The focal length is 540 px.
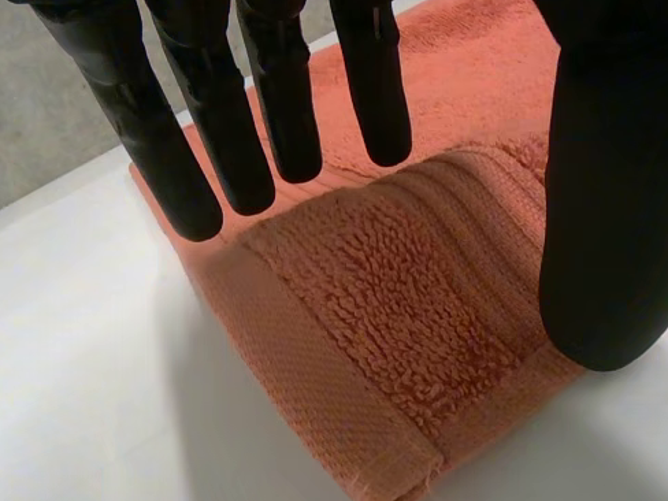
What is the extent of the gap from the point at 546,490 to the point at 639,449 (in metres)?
0.032

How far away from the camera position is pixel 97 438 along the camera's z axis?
0.797ft

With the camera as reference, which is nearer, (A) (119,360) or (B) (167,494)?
(B) (167,494)

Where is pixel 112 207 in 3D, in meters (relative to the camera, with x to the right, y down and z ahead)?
(-0.180, -0.035, 0.450)

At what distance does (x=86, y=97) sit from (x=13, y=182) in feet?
0.404

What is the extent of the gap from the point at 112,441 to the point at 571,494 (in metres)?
0.190

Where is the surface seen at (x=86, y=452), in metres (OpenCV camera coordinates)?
(-0.109, 0.090, 0.239)

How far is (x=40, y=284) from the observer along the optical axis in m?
0.381

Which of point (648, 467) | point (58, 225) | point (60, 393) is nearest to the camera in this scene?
point (648, 467)

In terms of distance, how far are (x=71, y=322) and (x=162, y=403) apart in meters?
0.112

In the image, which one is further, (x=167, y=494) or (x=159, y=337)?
(x=159, y=337)

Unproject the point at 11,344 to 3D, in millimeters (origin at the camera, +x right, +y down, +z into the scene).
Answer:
(-192, 56, 328)

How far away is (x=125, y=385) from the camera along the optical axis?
10.38 inches

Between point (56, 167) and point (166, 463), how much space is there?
1.612 feet

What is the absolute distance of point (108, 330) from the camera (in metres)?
0.302

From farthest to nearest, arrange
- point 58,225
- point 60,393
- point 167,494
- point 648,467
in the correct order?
1. point 58,225
2. point 60,393
3. point 167,494
4. point 648,467

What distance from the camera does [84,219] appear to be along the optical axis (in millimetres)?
453

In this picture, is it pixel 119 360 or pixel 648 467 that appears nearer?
pixel 648 467

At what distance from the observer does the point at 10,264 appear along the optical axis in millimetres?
433

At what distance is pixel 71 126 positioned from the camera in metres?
0.605

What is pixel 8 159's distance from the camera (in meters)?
0.597

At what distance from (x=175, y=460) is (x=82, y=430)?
5.9cm

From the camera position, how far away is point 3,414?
27.8 cm
